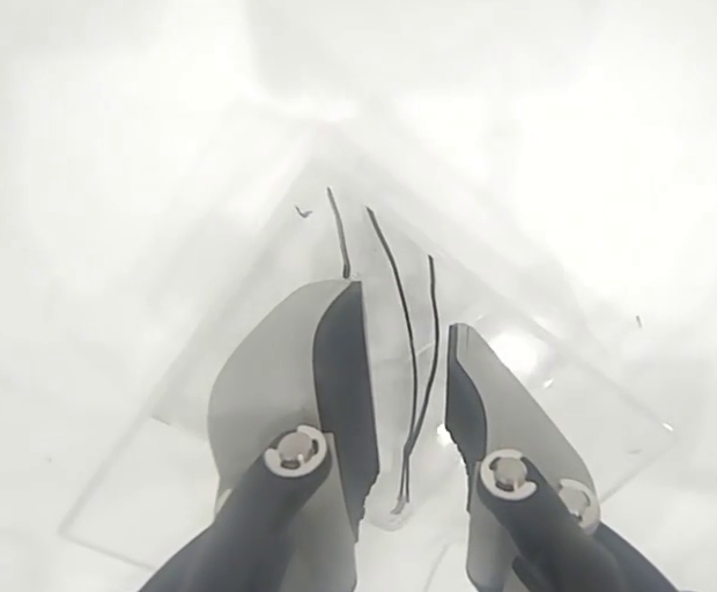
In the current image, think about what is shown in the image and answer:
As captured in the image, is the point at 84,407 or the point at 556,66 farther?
the point at 84,407

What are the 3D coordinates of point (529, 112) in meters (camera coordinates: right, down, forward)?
(0.039, -0.042, 0.127)

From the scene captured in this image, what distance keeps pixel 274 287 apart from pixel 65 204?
0.05 metres

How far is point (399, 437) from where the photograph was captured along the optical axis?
0.535ft

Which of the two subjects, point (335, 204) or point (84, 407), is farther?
point (84, 407)

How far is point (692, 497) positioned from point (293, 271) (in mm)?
157

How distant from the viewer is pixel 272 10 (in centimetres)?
12.0

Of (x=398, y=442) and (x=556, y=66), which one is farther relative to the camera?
(x=398, y=442)

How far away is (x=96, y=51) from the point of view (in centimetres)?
12.3

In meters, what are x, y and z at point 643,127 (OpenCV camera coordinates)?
(0.068, -0.040, 0.129)

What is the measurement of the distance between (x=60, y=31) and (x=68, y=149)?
0.02 m

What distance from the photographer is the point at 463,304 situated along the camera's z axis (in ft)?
0.48

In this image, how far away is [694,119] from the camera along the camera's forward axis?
5.03 inches

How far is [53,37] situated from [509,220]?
0.11 meters

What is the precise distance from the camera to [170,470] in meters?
0.17

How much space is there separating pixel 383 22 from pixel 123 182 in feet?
0.22

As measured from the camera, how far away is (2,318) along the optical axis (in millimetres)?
146

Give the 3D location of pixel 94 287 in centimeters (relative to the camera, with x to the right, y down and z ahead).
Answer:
(-6.5, -0.2, 14.3)

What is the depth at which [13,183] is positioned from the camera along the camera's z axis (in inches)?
5.24

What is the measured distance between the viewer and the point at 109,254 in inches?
5.51

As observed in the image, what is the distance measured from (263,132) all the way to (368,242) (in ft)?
0.11
